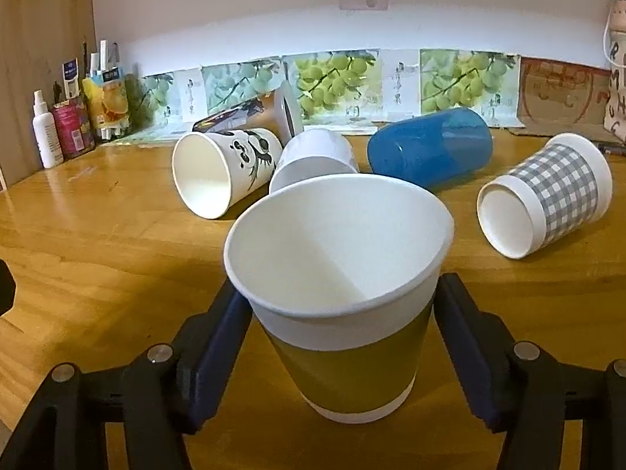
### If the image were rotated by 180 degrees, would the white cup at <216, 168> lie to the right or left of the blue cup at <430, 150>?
right

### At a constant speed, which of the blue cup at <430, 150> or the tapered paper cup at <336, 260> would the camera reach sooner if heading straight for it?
the tapered paper cup

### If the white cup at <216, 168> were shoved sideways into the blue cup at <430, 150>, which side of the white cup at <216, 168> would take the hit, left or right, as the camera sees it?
right

